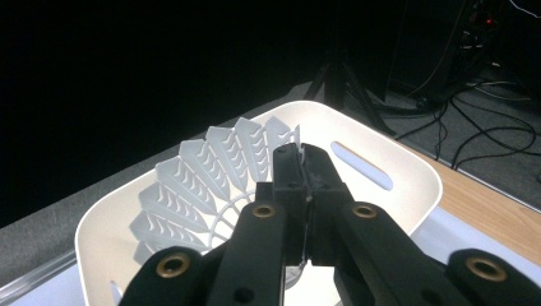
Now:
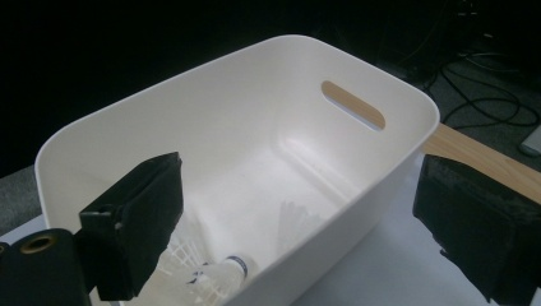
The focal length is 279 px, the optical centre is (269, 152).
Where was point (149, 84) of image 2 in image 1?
[166, 123]
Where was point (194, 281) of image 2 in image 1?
out of view
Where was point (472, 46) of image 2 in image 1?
[481, 75]
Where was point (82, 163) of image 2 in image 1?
[112, 230]
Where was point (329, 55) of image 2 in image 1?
[338, 120]
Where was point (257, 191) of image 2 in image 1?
hidden
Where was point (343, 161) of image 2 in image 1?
hidden
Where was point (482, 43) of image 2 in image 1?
[491, 73]
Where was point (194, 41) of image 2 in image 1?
[209, 82]
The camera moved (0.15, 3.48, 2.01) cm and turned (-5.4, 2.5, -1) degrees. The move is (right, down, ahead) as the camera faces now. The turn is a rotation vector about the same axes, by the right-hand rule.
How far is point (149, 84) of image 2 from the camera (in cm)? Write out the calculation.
Match in image 1: (166, 123)
Lens distortion: small
With the camera's turn undone = (166, 123) rotated by (5.4, -2.5, 1) degrees = (151, 93)
Parallax in y = 93 − 84 = 9 px, too small to triangulate
Estimated depth ≈ 116.5 cm
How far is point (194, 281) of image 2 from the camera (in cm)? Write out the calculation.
Match in image 1: out of view, so can't triangulate
Estimated depth ≈ 24.8 cm
